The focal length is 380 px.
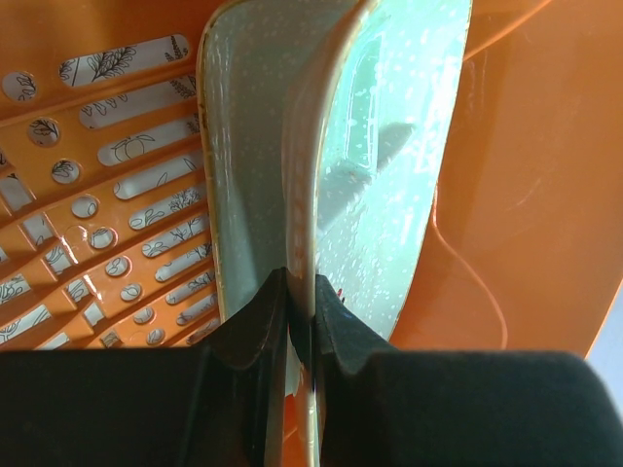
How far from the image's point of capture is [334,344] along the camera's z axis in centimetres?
8.1

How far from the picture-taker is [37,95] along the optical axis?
132 millimetres

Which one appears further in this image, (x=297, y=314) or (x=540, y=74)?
(x=540, y=74)

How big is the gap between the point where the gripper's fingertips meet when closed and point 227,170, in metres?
0.057

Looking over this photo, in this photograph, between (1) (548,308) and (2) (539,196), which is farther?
(1) (548,308)

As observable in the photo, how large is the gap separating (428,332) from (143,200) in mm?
207

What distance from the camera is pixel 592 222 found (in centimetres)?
18.8

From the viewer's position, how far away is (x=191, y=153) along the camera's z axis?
0.182m

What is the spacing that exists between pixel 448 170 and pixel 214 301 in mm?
163

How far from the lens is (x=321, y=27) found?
0.154 m

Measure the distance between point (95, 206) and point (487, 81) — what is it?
0.645ft

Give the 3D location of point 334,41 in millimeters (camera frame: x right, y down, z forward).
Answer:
(9, -57, 110)

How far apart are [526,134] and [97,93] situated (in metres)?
0.199

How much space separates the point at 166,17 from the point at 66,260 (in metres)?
0.108

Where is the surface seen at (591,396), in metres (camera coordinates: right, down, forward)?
(0.024, 0.013, 0.031)

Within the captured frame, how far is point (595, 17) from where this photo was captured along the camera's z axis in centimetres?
15.2

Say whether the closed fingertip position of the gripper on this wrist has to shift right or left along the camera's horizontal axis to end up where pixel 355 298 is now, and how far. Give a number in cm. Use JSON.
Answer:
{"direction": "right", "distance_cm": 3.2}

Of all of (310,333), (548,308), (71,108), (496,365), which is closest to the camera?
(496,365)

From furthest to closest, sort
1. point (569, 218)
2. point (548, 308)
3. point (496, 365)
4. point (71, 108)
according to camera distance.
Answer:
point (548, 308) > point (569, 218) > point (71, 108) > point (496, 365)

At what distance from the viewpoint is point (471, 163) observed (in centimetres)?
22.4

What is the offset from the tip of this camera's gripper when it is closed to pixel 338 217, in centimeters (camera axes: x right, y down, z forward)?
(1.8, -2.7, 3.1)

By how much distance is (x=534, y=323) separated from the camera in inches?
9.25

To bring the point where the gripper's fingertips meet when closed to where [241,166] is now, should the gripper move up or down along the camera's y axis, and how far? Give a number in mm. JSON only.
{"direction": "up", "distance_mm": 48}

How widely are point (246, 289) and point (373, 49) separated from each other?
0.413 ft

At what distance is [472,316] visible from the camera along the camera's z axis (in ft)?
0.847

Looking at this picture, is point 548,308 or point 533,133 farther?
point 548,308

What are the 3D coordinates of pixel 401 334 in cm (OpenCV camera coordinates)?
(7.1, 7.1, 27.9)
